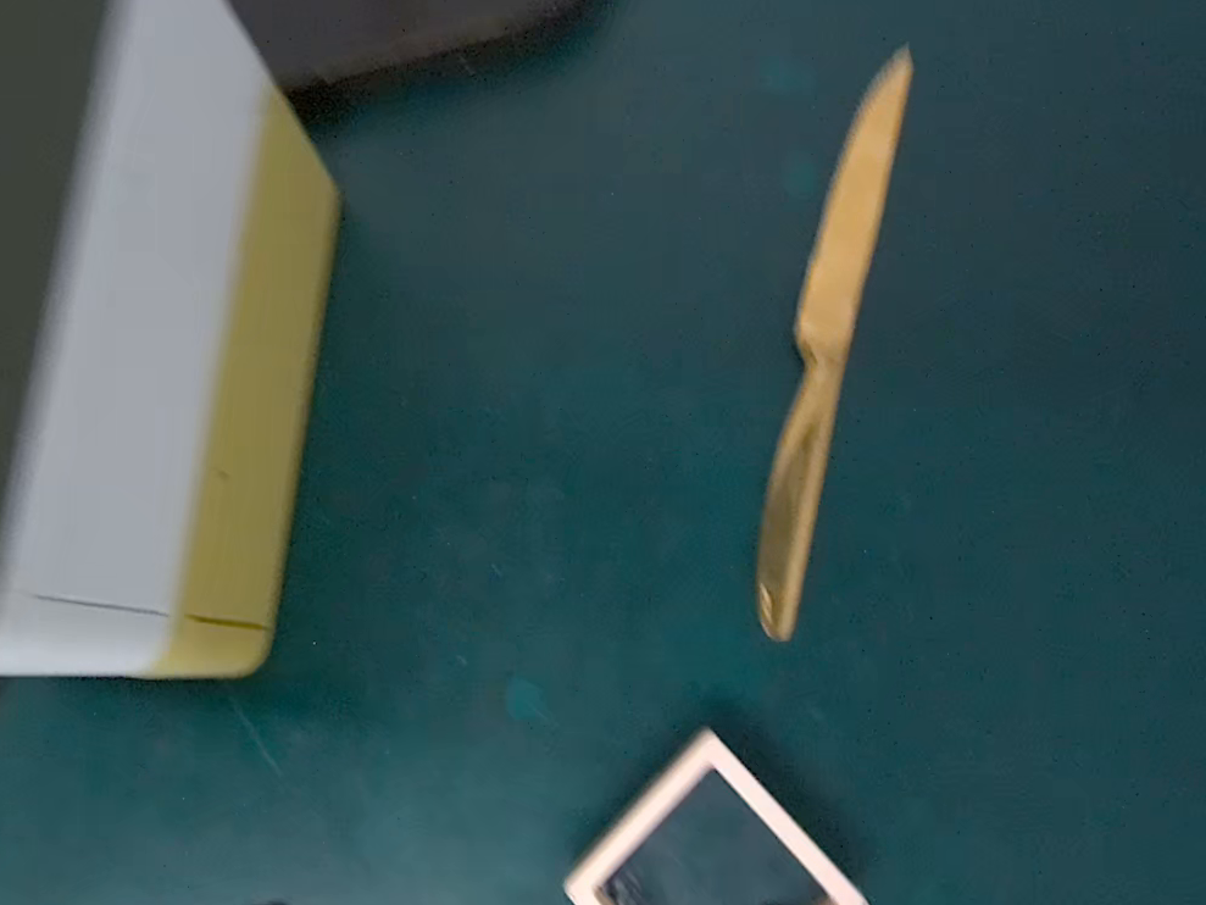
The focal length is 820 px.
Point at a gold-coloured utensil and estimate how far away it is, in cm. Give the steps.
Pixel: (861, 182)
Edge pixels: (763, 624), (881, 70)
Apparent span = sqrt((881 - 763)**2 + (624 - 70)**2) = 566 px
True span ~ 22.9 cm
Distance = focal length * true span / apparent span = 820 * 22.9 / 566 = 33.2 cm
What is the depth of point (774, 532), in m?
0.315
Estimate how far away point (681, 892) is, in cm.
28.9
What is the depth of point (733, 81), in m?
0.362
